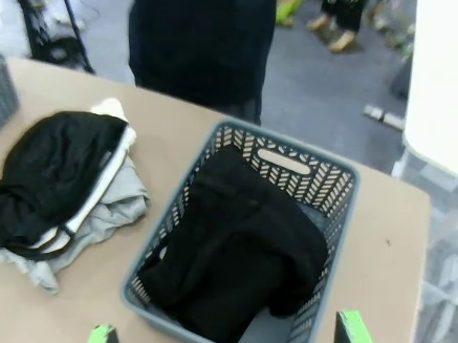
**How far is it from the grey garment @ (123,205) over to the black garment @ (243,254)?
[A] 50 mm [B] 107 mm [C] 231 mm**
[C] 231 mm

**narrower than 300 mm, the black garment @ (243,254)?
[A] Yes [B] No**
[A] Yes

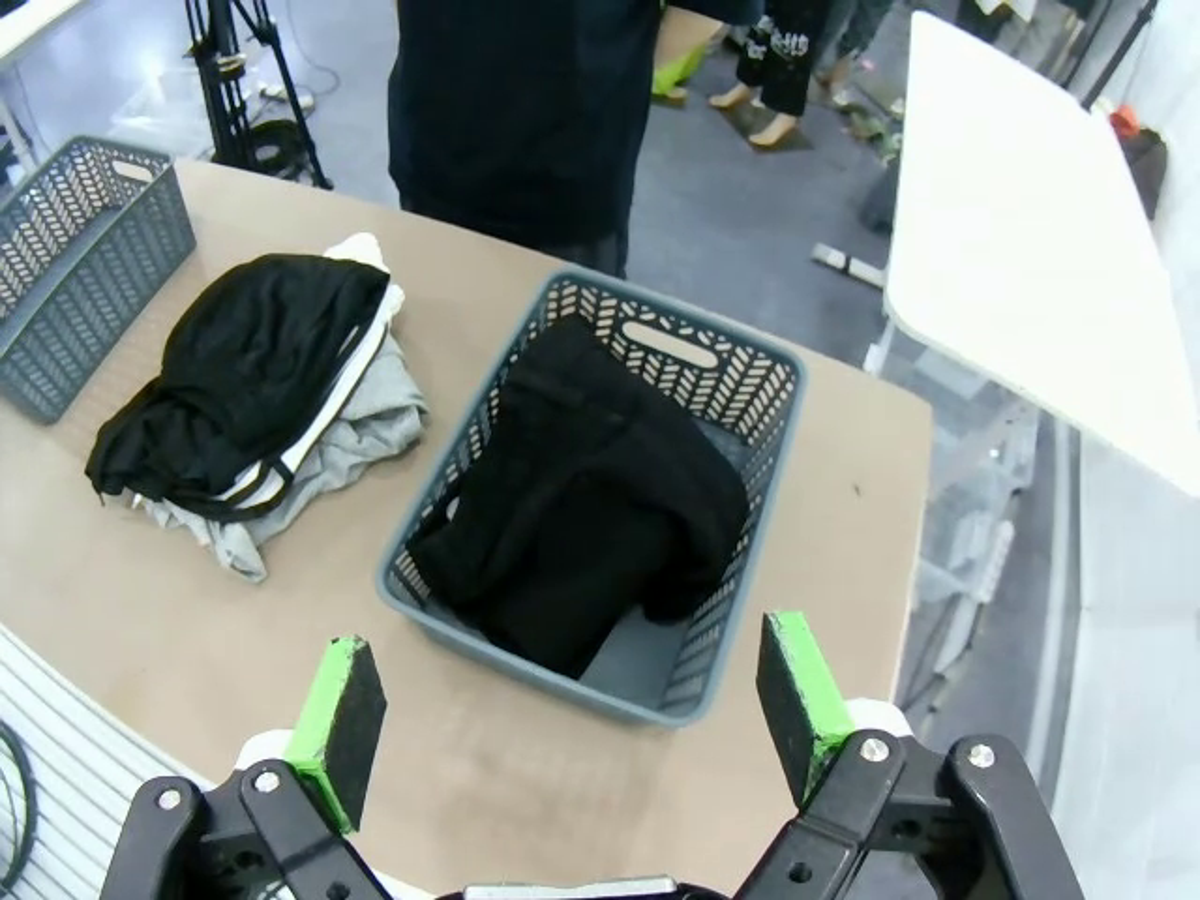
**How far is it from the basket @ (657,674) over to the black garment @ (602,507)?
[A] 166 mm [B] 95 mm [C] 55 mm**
[A] 166 mm

